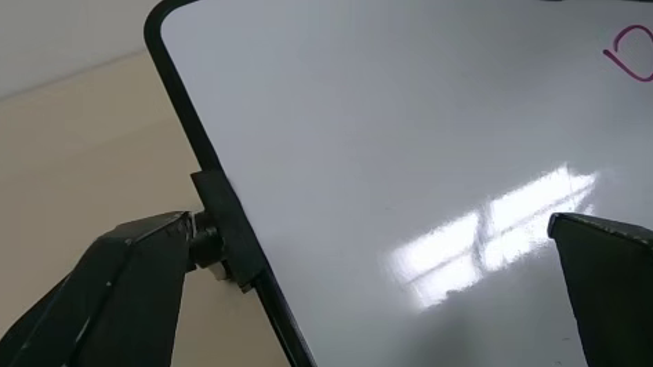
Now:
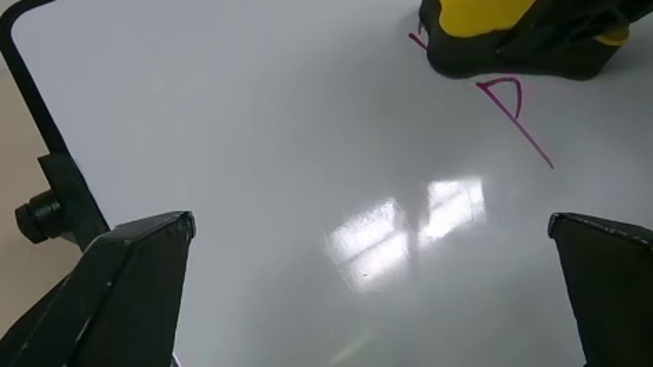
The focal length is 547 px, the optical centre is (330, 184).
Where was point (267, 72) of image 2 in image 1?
[439, 88]
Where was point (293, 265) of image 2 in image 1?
[476, 318]
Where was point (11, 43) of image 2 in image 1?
[161, 45]
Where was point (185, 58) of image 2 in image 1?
[348, 68]
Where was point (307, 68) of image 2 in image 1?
[484, 86]
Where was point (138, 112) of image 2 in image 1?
[297, 127]
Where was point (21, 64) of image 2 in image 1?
[170, 66]
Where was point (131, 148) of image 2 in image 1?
[290, 167]
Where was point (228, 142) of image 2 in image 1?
[398, 167]
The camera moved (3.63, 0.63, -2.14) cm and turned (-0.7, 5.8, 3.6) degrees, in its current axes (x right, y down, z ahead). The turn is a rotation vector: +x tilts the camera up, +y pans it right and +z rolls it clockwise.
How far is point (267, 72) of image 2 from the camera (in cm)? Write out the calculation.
In image 1: (439, 88)
Lens distortion: small
With the camera's turn undone = (439, 88) rotated by (0.7, -5.8, -3.6) degrees = (376, 78)
Disparity in x = 376 − 267 = 109 px
Pixels from centre = 376 − 330 = 46 px
Depth = (focal length × move right − pixels from centre × move ahead) / disparity = (547 × 3.63 − 46 × (-2.14)) / 109 = (1985.61 − (-98.44)) / 109 = 2084.05 / 109 = 19.1 cm
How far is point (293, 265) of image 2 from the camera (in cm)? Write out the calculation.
In image 1: (476, 318)
Lens distortion: small
With the camera's turn undone = (476, 318) rotated by (0.7, -5.8, -3.6) degrees = (425, 301)
Disparity in x = 425 − 293 = 132 px
Pixels from centre = 425 − 330 = 95 px
Depth = (focal length × move right − pixels from centre × move ahead) / disparity = (547 × 3.63 − 95 × (-2.14)) / 132 = (1985.61 − (-203.3)) / 132 = 2188.91 / 132 = 16.6 cm
